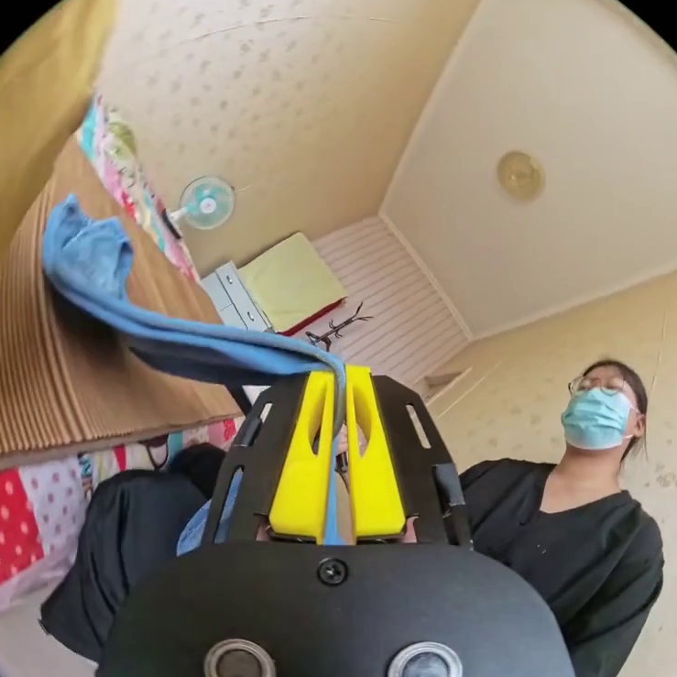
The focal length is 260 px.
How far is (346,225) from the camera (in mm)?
3547

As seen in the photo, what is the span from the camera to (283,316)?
276.3cm

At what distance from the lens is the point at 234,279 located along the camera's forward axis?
101.98 inches

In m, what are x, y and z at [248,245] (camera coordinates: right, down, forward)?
(-0.978, -1.025, 2.669)

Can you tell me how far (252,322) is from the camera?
2.522 m

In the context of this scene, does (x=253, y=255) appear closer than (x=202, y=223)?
No

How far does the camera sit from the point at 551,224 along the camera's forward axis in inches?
68.32

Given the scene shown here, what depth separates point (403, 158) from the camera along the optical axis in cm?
262.9

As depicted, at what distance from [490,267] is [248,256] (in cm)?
279.3

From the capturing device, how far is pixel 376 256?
3.563 m

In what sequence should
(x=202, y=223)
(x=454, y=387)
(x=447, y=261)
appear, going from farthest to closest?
(x=447, y=261)
(x=454, y=387)
(x=202, y=223)

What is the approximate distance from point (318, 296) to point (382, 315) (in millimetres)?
956

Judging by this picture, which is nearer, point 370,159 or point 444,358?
point 370,159

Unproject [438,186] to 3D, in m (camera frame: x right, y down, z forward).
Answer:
(1.128, -1.792, 2.610)

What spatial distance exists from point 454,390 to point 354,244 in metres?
2.396

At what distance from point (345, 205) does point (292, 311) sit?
1.512m

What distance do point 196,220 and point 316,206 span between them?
1.562 metres

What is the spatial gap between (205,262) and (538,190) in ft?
10.522

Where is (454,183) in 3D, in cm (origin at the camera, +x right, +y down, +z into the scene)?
(123.9, -172.5, 240.1)

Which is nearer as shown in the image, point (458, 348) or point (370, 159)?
point (370, 159)

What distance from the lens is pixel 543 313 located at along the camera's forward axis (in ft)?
7.533

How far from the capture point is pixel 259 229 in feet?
8.351

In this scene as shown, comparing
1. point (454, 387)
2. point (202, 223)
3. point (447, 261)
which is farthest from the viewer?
point (447, 261)
